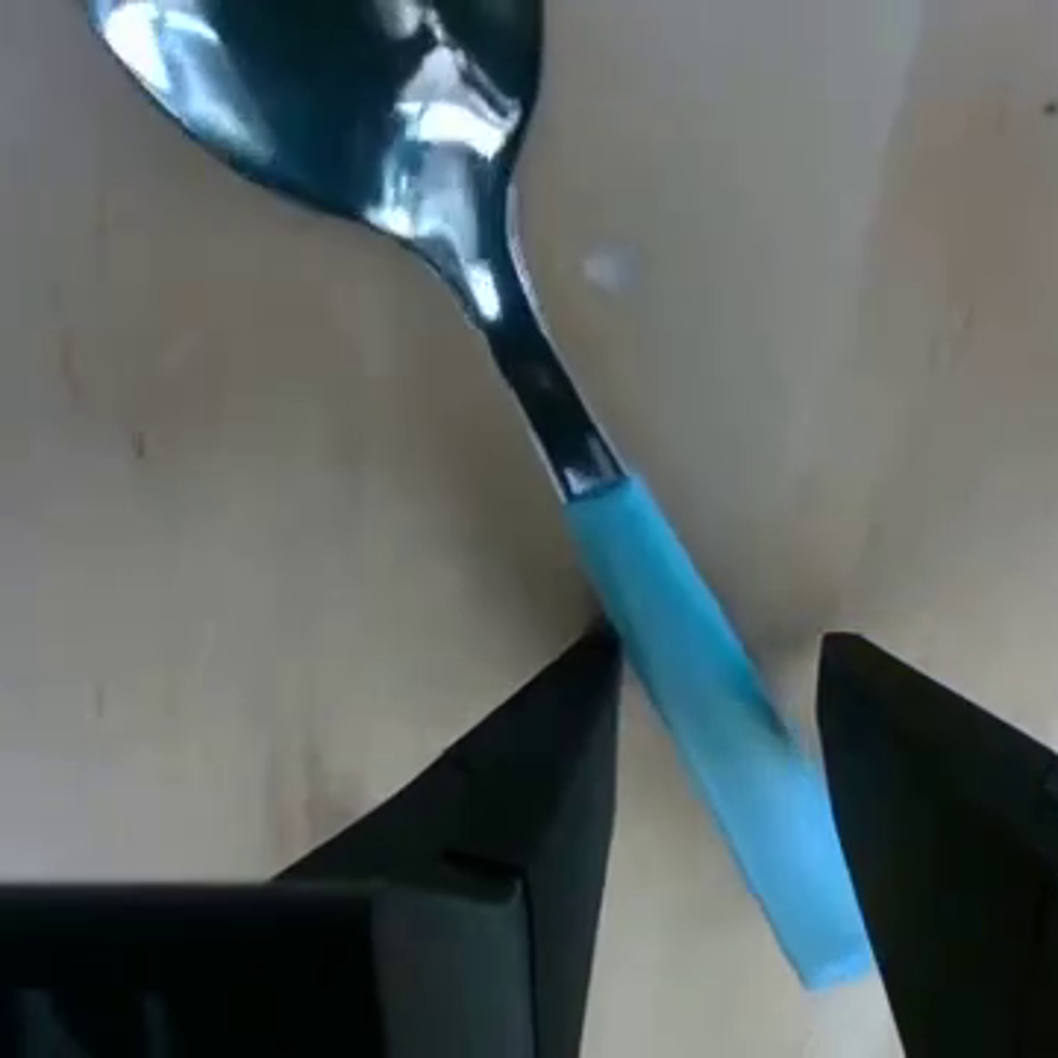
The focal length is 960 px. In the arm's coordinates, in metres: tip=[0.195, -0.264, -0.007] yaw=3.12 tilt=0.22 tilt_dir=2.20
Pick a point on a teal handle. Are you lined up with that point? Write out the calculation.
Teal handle: pixel (759, 783)
Spot straight below the gripper: (739, 687)
Offset right in the image ~ 0.001 m
Offset up in the image ~ -0.009 m
Image right, in the arm's axes = (cos(yaw), sin(yaw)) = (cos(3.12), sin(3.12)) = (-1.000, 0.022)
Image up, in the arm's axes = (-sin(yaw), cos(yaw)) = (-0.022, -1.000)
Move = offset right * image right + offset up * image up = 0.001 * (-1.000, 0.022) + (-0.009) * (-0.022, -1.000) = (-0.001, 0.009) m
Goal = tip + move = (0.195, -0.264) + (-0.001, 0.009) = (0.194, -0.255) m
Length of the move = sqrt((-0.001)**2 + 0.009**2) = 0.009 m
Lined up (within 0.02 m)? 0.009 < 0.02, so yes
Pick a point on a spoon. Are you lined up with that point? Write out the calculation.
Spoon: pixel (354, 98)
Spot straight below the gripper: (739, 687)
Offset right in the image ~ -0.033 m
Offset up in the image ~ 0.062 m
Image right, in the arm's axes = (cos(yaw), sin(yaw)) = (cos(3.12), sin(3.12)) = (-1.000, 0.022)
Image up, in the arm's axes = (-sin(yaw), cos(yaw)) = (-0.022, -1.000)
Move = offset right * image right + offset up * image up = -0.033 * (-1.000, 0.022) + 0.062 * (-0.022, -1.000) = (0.032, -0.063) m
Goal = tip + move = (0.195, -0.264) + (0.032, -0.063) = (0.227, -0.327) m
Length of the move = sqrt(0.032**2 + (-0.063)**2) = 0.071 m
Lined up (within 0.02 m)? 0.071 >= 0.02, so no
